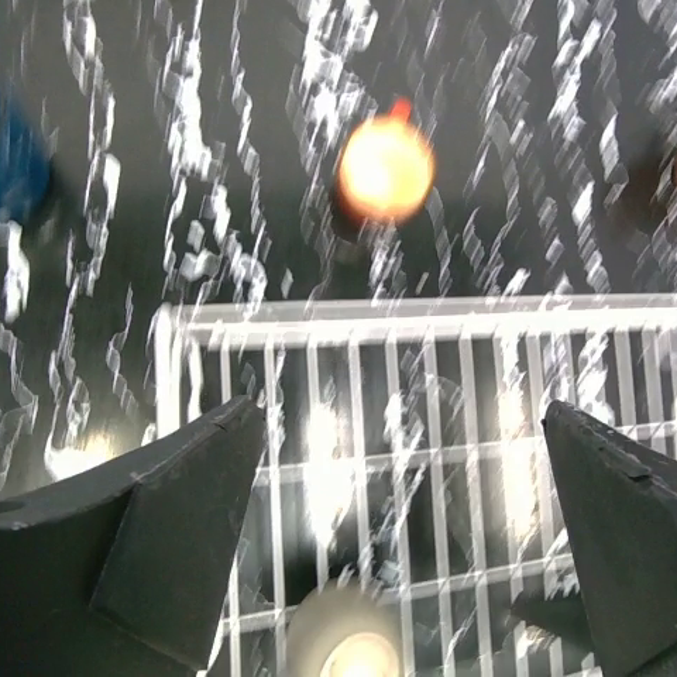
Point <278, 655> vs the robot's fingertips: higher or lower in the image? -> lower
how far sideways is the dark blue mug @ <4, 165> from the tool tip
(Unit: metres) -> 0.217 m left
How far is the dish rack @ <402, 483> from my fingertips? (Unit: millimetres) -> approximately 270 mm
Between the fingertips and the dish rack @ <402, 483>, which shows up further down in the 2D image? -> the dish rack @ <402, 483>
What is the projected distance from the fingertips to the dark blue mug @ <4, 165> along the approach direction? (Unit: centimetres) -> approximately 17.7 cm
